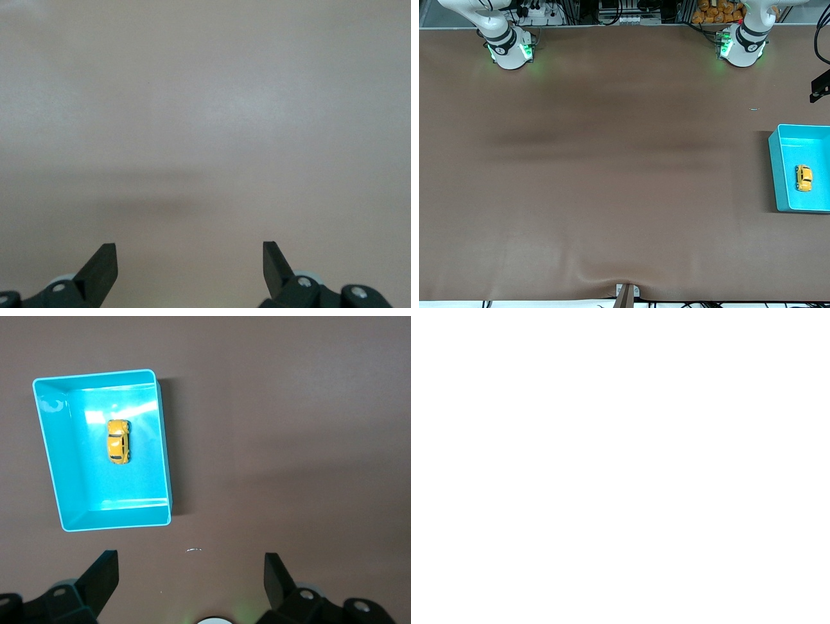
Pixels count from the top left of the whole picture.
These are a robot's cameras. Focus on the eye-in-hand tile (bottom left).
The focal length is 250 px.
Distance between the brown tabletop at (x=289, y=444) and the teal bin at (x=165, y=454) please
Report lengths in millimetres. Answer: 300
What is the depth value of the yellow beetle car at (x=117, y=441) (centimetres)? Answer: 56.7
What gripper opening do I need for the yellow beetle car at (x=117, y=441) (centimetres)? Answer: 4.7
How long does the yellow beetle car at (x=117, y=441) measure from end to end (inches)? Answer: 4.0
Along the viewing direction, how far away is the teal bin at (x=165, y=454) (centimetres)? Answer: 54.9
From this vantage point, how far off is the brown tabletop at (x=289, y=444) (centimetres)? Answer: 60.7
